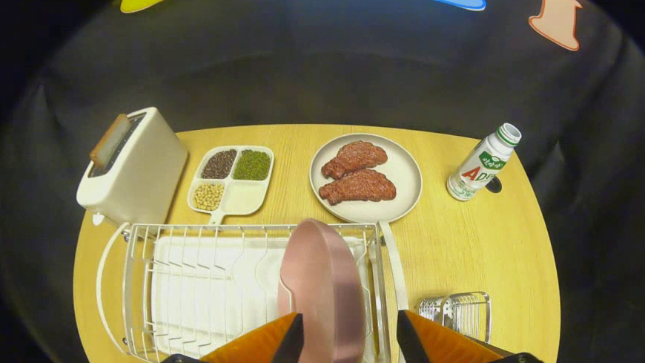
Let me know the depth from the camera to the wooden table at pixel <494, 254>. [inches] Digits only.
13.7
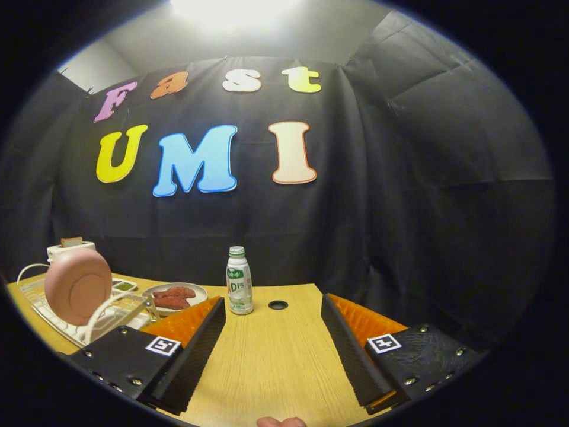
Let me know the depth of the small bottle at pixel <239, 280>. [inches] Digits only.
16.3
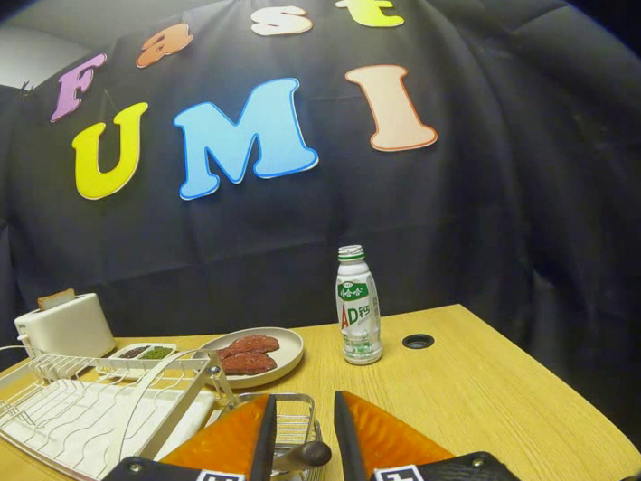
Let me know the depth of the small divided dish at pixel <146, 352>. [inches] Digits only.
19.8
